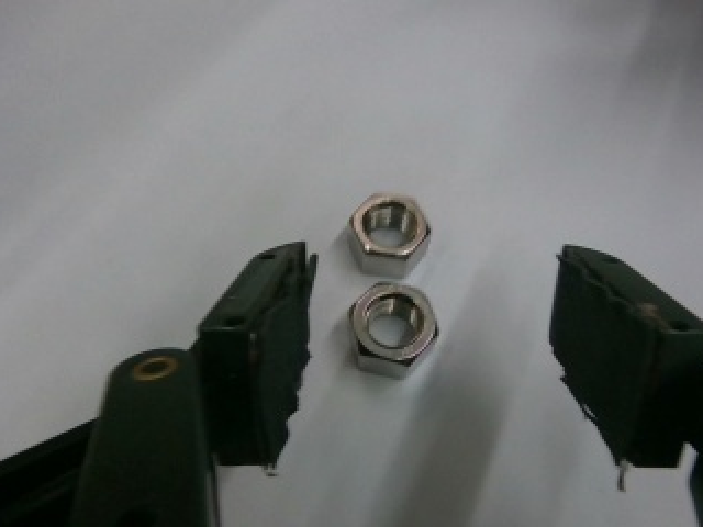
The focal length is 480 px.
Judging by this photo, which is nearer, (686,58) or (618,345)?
(618,345)

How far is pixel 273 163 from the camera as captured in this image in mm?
157

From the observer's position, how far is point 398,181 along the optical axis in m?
0.154

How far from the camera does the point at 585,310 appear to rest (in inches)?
3.32

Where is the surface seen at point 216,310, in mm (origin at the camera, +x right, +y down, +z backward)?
(-21, 7, -75)

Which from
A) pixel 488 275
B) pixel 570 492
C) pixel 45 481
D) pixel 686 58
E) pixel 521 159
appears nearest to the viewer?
pixel 45 481

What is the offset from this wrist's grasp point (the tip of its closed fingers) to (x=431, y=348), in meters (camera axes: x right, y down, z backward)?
(0.002, 0.014, -0.007)

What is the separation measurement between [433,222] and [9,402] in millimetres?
119

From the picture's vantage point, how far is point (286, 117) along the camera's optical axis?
16.7 cm

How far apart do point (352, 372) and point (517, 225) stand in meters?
0.069

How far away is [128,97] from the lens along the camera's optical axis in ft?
0.559

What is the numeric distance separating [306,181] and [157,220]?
0.046 m

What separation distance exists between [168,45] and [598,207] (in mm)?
166

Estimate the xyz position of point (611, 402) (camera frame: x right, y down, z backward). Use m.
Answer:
(0.044, 0.023, -0.076)

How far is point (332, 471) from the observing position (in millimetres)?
112

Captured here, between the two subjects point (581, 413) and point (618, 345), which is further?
point (581, 413)

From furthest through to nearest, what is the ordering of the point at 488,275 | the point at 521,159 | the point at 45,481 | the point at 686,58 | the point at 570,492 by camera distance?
the point at 686,58, the point at 521,159, the point at 488,275, the point at 570,492, the point at 45,481

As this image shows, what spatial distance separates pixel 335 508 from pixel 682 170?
15.8 centimetres

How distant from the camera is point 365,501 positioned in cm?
10.9

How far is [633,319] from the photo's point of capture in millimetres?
71

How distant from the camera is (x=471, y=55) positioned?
18.6 cm

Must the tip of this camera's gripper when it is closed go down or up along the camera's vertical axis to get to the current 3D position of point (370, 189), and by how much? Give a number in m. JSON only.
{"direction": "up", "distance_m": 0.031}

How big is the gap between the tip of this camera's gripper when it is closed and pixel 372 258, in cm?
2.5

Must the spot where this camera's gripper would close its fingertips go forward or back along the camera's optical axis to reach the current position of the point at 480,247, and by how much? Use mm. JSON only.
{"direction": "forward", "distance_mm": 30}

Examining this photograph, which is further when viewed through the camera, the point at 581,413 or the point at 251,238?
the point at 251,238

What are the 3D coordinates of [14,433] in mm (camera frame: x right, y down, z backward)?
(-78, 40, -116)

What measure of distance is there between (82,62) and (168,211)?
77mm
